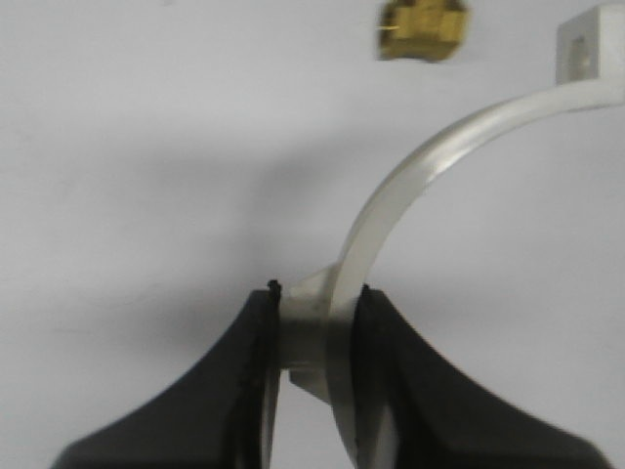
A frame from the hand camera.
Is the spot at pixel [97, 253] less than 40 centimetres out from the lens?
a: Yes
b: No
a
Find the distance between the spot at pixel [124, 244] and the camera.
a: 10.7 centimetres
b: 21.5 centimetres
b
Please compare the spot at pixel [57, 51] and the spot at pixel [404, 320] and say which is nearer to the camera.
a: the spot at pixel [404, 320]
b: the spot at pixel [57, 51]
a
